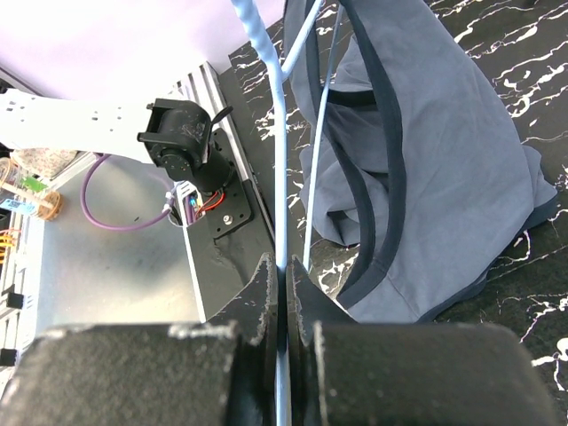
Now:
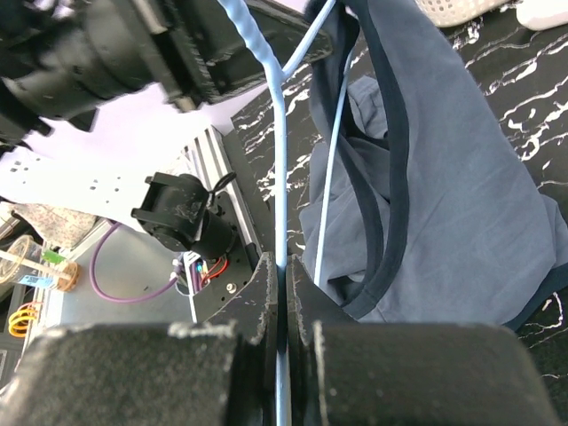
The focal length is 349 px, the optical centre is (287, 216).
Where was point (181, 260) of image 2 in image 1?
[174, 193]
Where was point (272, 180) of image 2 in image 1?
[271, 121]
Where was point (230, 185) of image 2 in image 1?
[226, 121]
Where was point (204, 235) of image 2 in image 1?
[204, 166]
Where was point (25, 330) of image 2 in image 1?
[2, 257]
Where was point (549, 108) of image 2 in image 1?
[543, 71]
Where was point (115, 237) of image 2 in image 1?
[103, 169]
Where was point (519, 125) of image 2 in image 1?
[514, 84]
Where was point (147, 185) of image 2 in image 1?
[149, 111]
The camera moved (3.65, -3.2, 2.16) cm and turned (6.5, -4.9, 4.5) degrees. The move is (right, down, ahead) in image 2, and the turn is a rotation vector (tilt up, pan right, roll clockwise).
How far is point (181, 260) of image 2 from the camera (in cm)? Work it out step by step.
Same point in image 1: (174, 193)
Lens distortion: small
Without the rotation = (174, 193) rotated by (-6.5, 4.9, -4.5) degrees = (206, 240)
Parallax in x = 206 − 181 = 25 px
Pixels from centre = 206 − 287 = -81 px
Depth = (focal length × move right − pixels from centre × move ahead) ÷ parallax = (349 × 3.65 − (-81) × 2.16) ÷ 25 = (1273.85 − (-174.96)) ÷ 25 = 1448.81 ÷ 25 = 58.0 cm
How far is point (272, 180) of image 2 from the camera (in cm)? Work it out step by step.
Same point in image 1: (271, 121)
Lens distortion: small
Without the rotation = (271, 121) rotated by (-6.5, 4.9, -4.5) degrees = (295, 163)
Parallax in x = 295 − 272 = 23 px
Pixels from centre = 295 − 287 = 8 px
Depth = (focal length × move right − pixels from centre × move ahead) ÷ parallax = (349 × 3.65 − 8 × 2.16) ÷ 23 = (1273.85 − 17.28) ÷ 23 = 1256.57 ÷ 23 = 54.6 cm
